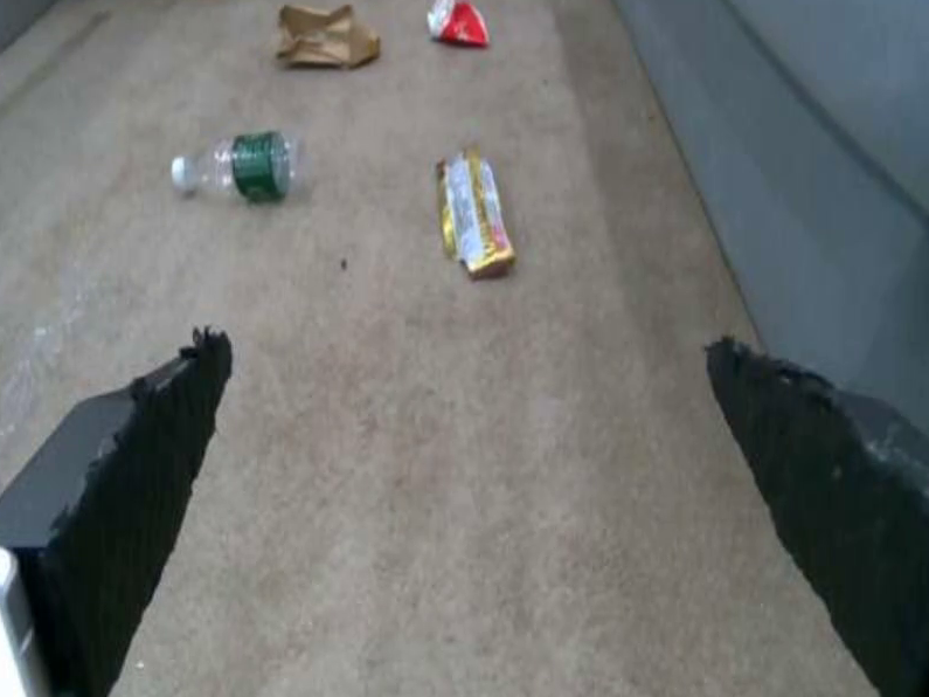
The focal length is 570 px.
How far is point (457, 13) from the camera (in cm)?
104.8
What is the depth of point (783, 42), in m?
0.464
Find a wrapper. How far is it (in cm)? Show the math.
Location: (473, 216)
Endpoints: (440, 223), (501, 207)
Span in the image = √((501 − 440)² + (223 − 207)²) = 63 px
Physical span ≈ 7.4 cm
Distance = focal length × physical span / span in the image = 570 × 7.4 / 63 = 67.0 cm
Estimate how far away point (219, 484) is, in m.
0.486
